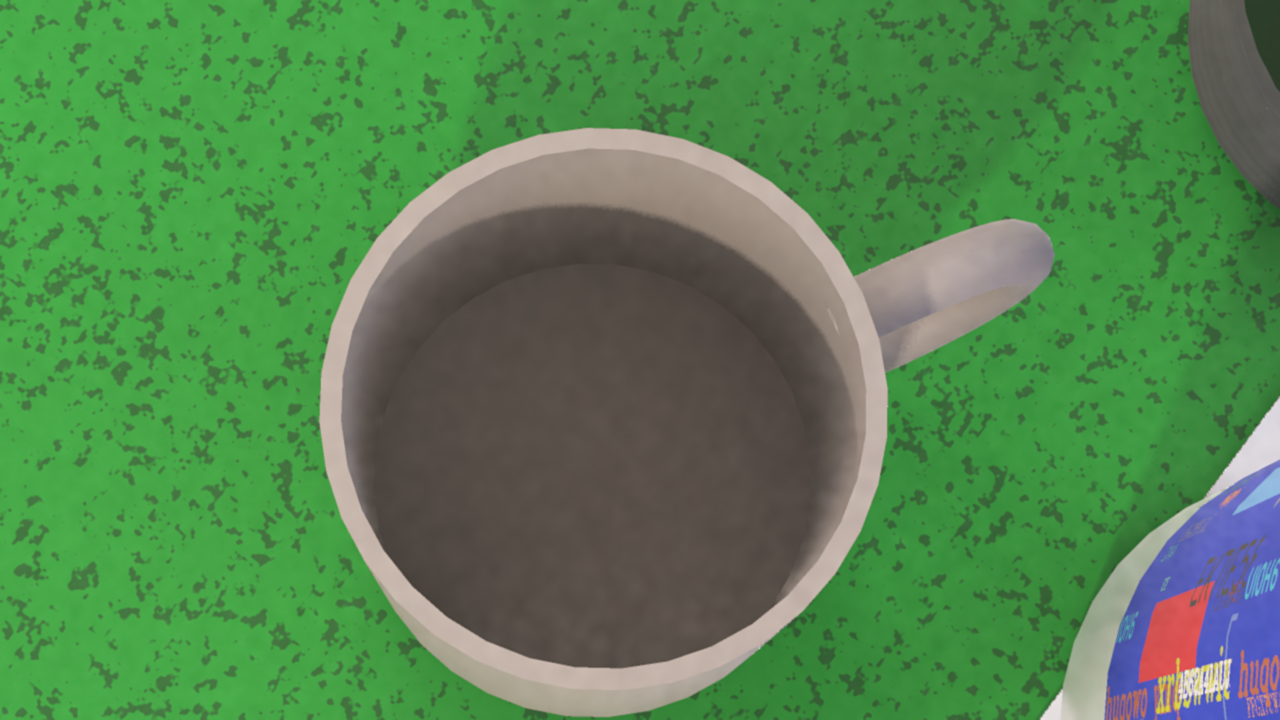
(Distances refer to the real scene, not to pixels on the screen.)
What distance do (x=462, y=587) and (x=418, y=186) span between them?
0.231 feet

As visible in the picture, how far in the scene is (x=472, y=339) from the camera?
50.1 cm

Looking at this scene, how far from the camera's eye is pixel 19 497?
49.8 centimetres

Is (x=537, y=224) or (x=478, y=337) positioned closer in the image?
(x=537, y=224)

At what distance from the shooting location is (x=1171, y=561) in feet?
1.448

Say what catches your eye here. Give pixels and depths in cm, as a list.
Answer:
- mug (624, 409): 50.0 cm

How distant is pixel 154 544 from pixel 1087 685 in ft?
0.516

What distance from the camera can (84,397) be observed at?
1.644 feet

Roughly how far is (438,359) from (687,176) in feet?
0.285

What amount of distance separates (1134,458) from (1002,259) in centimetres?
8.4

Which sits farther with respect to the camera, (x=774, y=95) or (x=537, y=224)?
(x=774, y=95)

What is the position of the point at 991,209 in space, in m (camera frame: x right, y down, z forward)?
(0.061, -0.026, 0.512)

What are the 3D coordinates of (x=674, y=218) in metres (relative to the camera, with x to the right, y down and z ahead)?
(0.005, -0.022, 0.458)

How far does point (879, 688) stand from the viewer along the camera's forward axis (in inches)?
19.61

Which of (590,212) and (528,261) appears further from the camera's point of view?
(528,261)

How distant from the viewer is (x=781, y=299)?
1.514 ft

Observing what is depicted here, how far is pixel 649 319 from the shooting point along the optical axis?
503 mm

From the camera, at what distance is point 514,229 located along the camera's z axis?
1.521 feet
